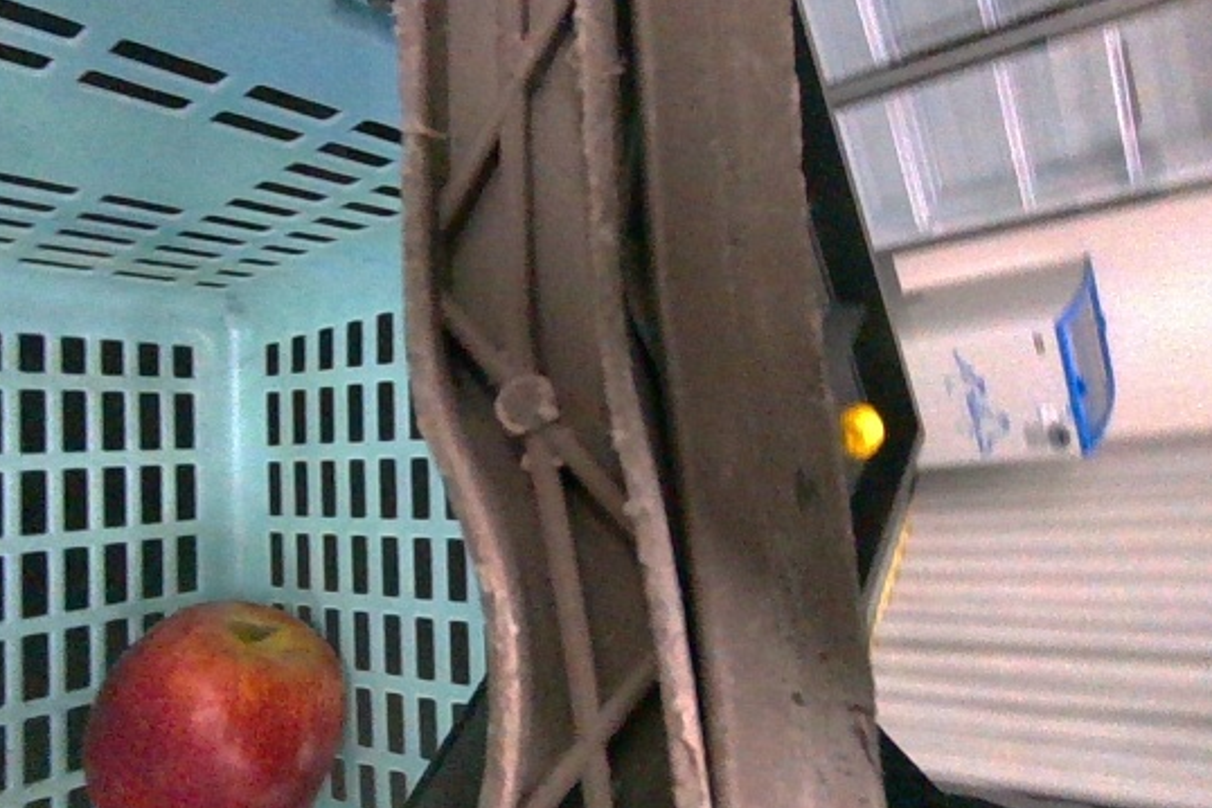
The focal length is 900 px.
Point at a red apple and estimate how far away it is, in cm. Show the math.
Location: (215, 728)
Edge pixels: (93, 704), (337, 751)
Apparent size = sqrt((337 - 93)^2 + (751 - 704)^2) = 248 px
Real size: about 8.0 cm
Distance = focal length * real size / apparent size = 900 * 8.0 / 248 = 29.0 cm
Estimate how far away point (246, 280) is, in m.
0.335
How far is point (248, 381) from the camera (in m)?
0.346
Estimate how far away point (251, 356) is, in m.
0.346
